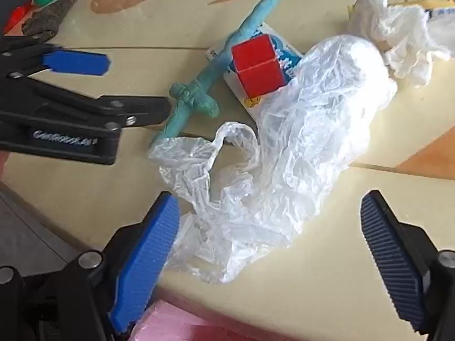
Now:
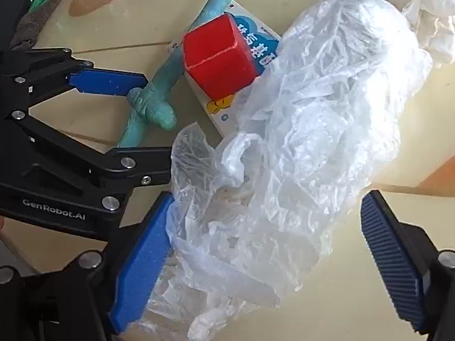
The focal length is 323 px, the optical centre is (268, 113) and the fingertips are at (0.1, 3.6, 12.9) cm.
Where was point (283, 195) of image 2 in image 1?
[297, 168]
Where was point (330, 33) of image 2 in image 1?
[331, 63]
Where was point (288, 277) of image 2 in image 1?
[293, 225]
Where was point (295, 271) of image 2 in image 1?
[298, 221]
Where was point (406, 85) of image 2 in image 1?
[377, 103]
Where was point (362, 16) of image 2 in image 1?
[352, 53]
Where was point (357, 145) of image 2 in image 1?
[342, 140]
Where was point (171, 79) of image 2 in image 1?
[213, 79]
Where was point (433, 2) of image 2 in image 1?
[417, 41]
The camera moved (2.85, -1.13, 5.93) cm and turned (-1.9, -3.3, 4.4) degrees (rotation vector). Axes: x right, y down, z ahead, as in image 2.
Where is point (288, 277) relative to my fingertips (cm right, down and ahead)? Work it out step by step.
In image 1: (293, 225)
Lens distortion: too large to triangulate
Estimated depth ≈ 11.2 cm
Right of the camera ≈ 0.7 cm
Down from the camera ≈ 6.3 cm
From the fingertips = (right, down, depth) - fingertips = (0.7, 6.3, 11.2) - (0.1, 3.6, 12.9) = (0.6, 2.7, -1.7) cm
Between the fingers? no
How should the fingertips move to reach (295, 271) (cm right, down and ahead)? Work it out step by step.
In image 1: (298, 221)
Lens distortion: too large to triangulate
Estimated depth ≈ 11.2 cm
Right of the camera ≈ 1.0 cm
Down from the camera ≈ 6.0 cm
From the fingertips = (right, down, depth) - fingertips = (1.0, 6.0, 11.2) - (0.1, 3.6, 12.9) = (0.9, 2.4, -1.7) cm
Between the fingers? no
